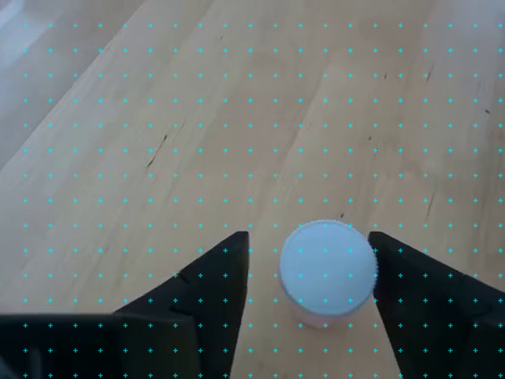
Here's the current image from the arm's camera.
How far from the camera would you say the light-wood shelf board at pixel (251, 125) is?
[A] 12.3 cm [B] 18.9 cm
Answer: B
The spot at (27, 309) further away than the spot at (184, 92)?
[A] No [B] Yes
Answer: A
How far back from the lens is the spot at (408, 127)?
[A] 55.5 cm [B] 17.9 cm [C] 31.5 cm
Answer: B
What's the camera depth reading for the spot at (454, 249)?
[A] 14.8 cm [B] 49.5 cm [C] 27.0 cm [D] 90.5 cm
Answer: A
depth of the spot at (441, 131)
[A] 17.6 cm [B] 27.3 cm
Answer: A
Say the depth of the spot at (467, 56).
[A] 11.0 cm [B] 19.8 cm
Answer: B
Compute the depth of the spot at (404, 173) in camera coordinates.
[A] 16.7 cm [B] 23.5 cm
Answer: A
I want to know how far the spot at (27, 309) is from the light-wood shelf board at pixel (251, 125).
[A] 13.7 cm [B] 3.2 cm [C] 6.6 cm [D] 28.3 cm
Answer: A
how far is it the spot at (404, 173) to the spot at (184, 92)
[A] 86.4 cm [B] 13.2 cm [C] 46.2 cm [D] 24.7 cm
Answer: B
